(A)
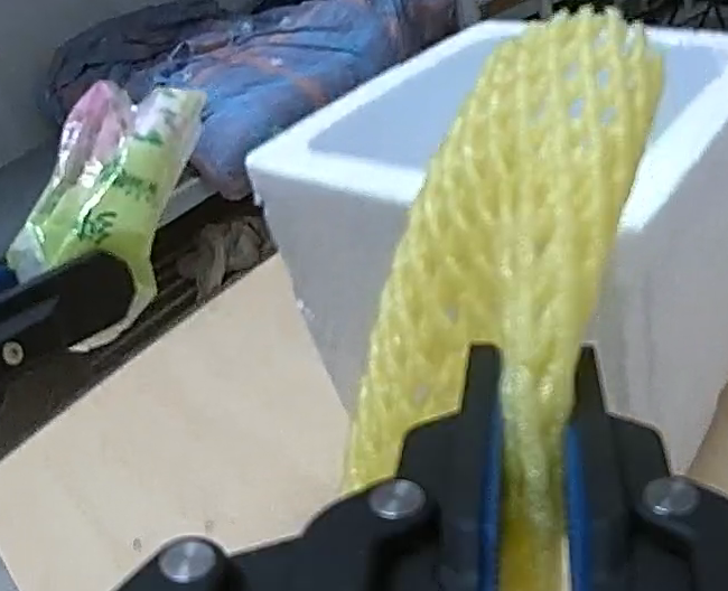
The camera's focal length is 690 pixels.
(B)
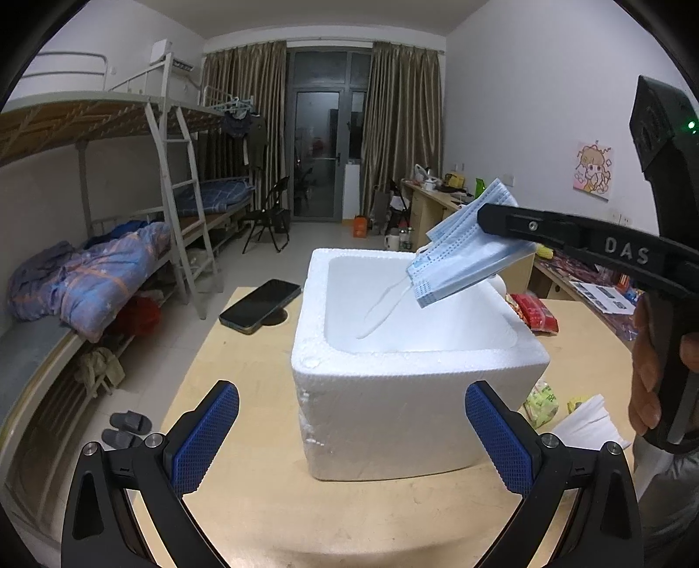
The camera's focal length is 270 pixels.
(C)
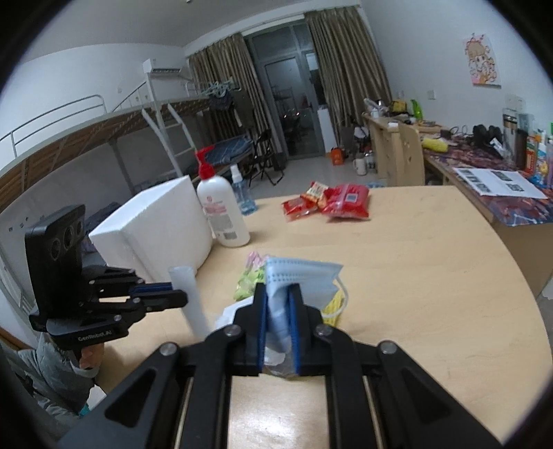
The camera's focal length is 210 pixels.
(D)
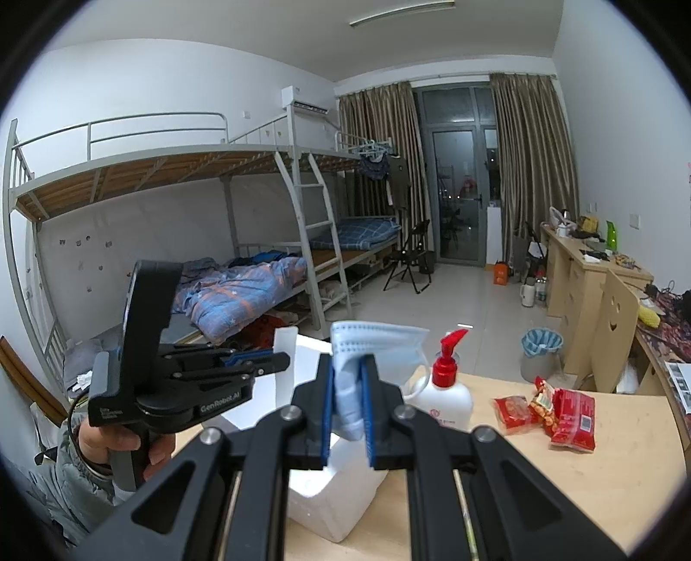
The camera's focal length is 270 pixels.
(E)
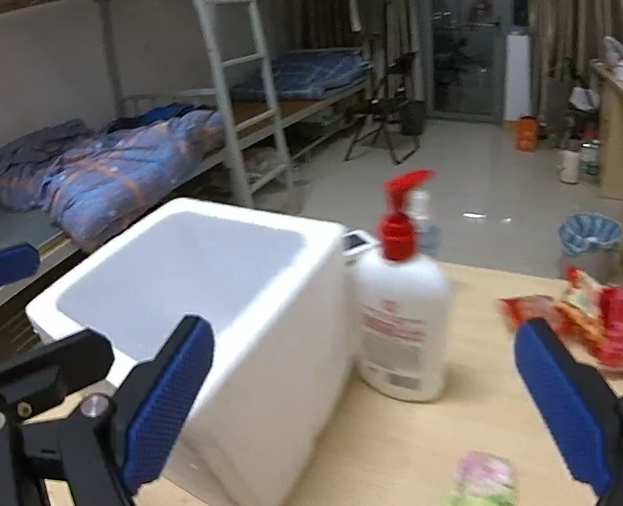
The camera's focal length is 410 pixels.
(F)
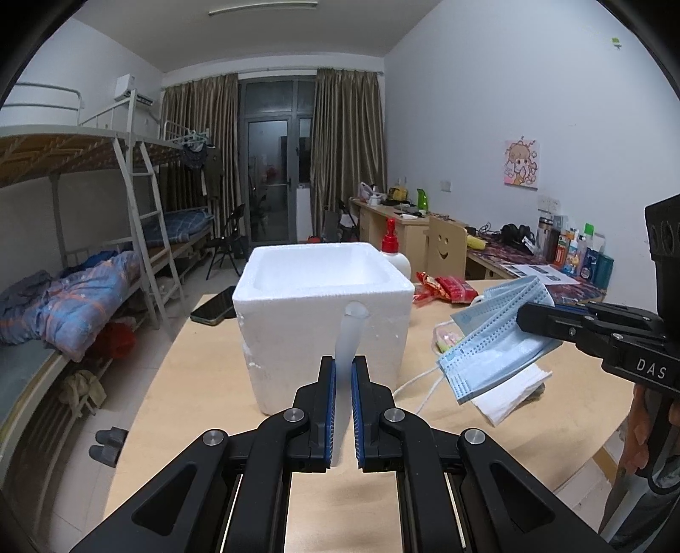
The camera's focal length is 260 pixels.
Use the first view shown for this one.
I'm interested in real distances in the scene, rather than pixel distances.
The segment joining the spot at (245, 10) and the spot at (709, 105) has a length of 248.9cm.
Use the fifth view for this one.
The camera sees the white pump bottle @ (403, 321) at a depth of 28.5cm.
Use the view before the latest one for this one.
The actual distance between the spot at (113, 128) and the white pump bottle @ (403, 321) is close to 237.5cm.
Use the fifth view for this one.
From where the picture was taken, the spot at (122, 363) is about 19.3cm away.
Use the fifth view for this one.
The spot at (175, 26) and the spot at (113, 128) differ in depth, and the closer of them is the spot at (113, 128).
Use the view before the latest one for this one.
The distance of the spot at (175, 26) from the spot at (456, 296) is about 293.5cm.
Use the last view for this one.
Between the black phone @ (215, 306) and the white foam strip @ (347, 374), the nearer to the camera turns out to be the white foam strip.
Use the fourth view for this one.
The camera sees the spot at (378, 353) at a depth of 12.8cm.
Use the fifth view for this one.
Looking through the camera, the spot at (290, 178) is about 221.5cm away.
